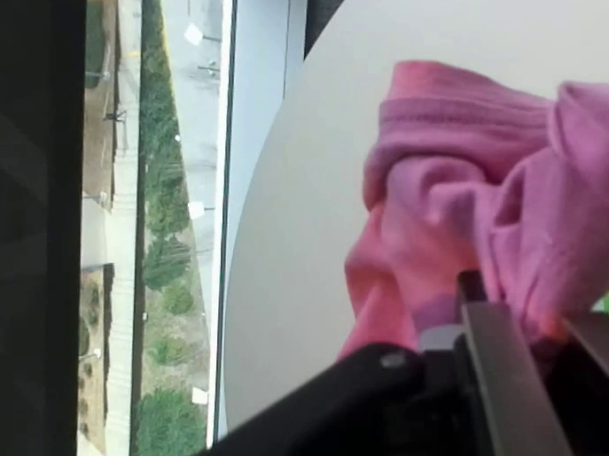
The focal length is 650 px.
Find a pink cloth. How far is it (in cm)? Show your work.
Location: (506, 210)
Endpoints: (564, 342), (578, 83)
Size in pixels = sqrt((578 - 564)^2 + (342 - 83)^2) = 259 px
Real size ≈ 5.7 cm
Depth = focal length * real size / size in pixels = 650 * 5.7 / 259 = 14.3 cm
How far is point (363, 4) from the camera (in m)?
0.554
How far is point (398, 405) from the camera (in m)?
0.113
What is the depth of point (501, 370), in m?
0.109
